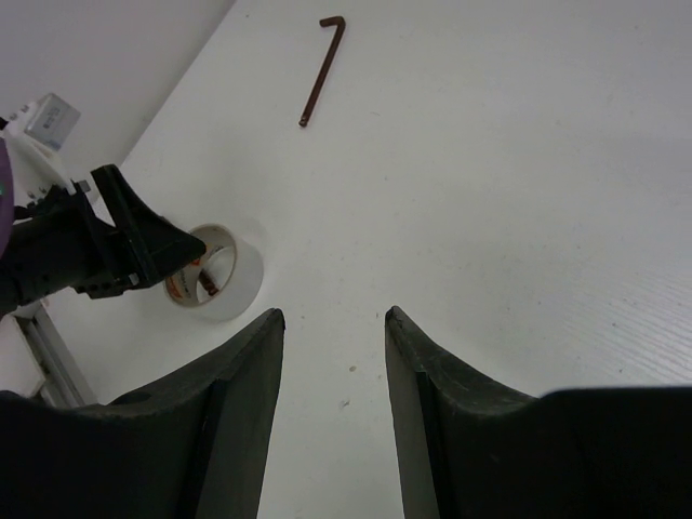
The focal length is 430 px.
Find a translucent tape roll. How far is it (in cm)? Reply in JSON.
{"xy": [227, 289], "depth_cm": 38.1}
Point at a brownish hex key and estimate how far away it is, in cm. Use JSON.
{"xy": [337, 21], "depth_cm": 51.0}
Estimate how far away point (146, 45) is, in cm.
62.8
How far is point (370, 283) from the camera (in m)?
0.358
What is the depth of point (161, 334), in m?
0.463
